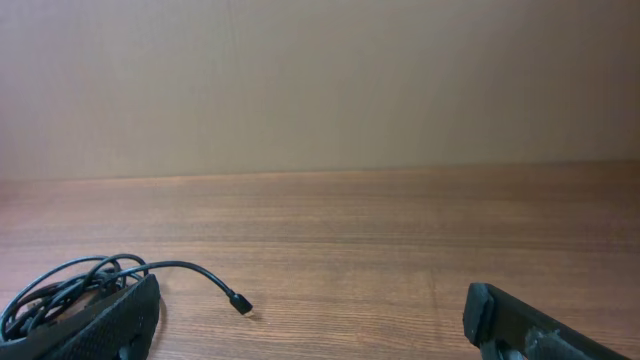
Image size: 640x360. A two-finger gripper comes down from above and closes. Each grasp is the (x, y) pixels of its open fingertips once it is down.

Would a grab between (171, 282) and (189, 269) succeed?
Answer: No

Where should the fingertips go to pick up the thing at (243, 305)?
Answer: [[204, 291], [225, 274]]

